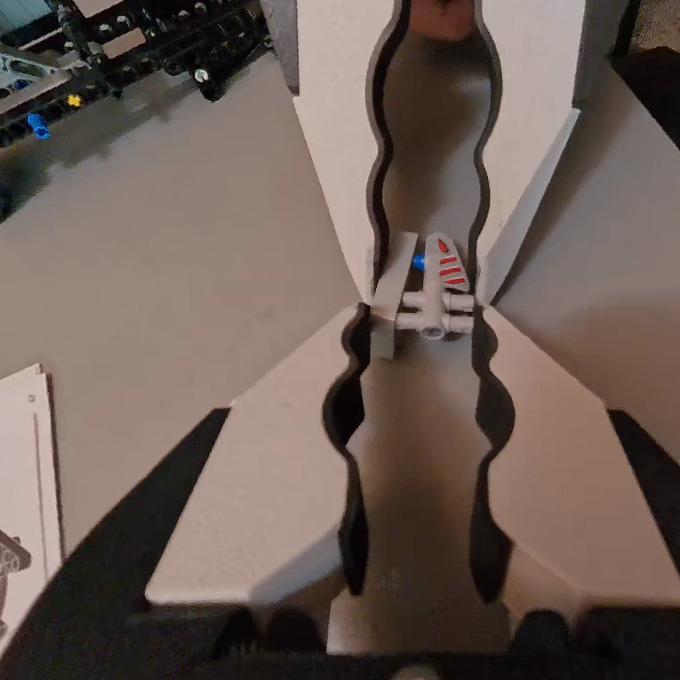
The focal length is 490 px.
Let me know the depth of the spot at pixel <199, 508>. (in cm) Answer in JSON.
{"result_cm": 7.8}
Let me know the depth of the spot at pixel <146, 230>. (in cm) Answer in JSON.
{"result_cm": 21.6}
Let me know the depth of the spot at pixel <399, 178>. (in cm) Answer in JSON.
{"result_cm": 18.6}
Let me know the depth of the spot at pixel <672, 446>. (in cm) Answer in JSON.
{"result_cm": 12.2}
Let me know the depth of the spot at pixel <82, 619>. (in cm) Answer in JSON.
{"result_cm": 6.5}
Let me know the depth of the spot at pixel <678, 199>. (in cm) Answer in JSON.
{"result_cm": 14.7}
